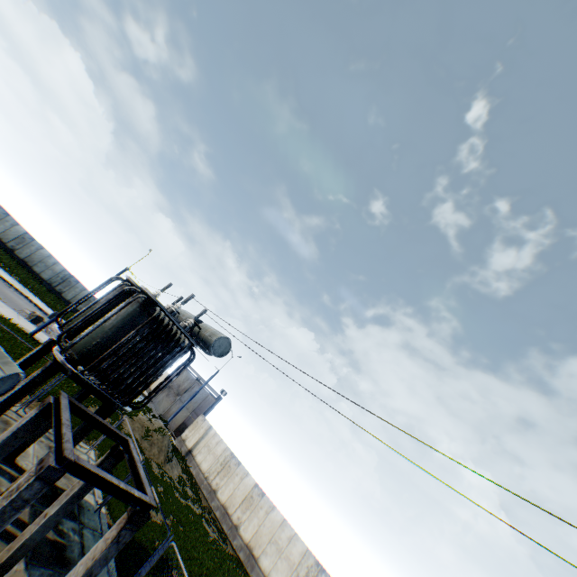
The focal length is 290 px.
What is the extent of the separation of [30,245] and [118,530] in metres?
45.1

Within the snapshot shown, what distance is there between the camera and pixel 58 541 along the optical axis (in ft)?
28.5

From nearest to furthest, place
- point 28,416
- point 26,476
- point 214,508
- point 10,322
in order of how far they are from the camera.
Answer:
point 26,476 → point 28,416 → point 10,322 → point 214,508

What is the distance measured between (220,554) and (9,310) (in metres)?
21.8

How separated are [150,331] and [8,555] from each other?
18.2 feet

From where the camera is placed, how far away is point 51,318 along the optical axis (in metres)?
20.4

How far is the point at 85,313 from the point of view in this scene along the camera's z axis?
1005 centimetres

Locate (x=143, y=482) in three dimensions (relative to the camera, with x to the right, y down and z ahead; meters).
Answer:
(-3.19, 4.28, 6.36)

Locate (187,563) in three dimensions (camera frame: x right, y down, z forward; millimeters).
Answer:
(-4712, 12868, 13523)

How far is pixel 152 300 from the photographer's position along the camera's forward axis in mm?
8859

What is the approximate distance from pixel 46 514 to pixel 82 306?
4311 centimetres

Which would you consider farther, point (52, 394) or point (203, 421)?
point (203, 421)

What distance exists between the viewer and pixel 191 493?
73.0ft

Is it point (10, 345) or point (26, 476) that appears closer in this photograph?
point (26, 476)

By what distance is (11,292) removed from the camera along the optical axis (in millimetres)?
25297

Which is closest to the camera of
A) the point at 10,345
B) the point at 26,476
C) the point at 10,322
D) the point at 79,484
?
the point at 26,476

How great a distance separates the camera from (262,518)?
20.8 m

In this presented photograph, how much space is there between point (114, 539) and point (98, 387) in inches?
156

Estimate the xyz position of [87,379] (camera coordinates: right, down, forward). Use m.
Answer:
(-5.62, 2.54, 8.08)

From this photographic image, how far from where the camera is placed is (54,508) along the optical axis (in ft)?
22.4

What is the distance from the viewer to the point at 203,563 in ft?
47.9

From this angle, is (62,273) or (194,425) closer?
(194,425)

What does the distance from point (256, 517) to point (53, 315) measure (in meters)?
20.5
